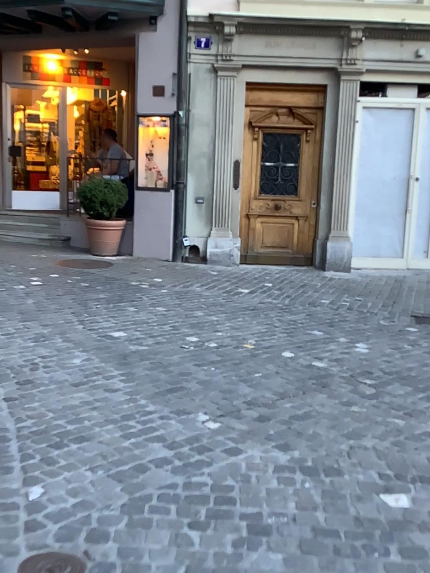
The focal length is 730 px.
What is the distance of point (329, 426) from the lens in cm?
359

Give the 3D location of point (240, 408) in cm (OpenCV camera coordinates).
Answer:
(13, 64, 378)

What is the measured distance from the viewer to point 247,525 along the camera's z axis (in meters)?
2.54

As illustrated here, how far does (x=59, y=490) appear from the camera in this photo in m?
2.73

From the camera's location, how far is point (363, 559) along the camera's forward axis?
2.35m

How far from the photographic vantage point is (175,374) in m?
4.37

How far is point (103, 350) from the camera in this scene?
484 cm

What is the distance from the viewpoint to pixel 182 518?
256 cm

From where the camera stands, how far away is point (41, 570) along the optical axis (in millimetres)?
2198

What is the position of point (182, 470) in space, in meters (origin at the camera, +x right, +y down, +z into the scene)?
(-0.13, 0.75, 2.97)

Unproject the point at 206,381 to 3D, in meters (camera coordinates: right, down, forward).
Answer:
(-0.05, 0.56, 4.26)

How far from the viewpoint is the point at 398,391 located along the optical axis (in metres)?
4.21
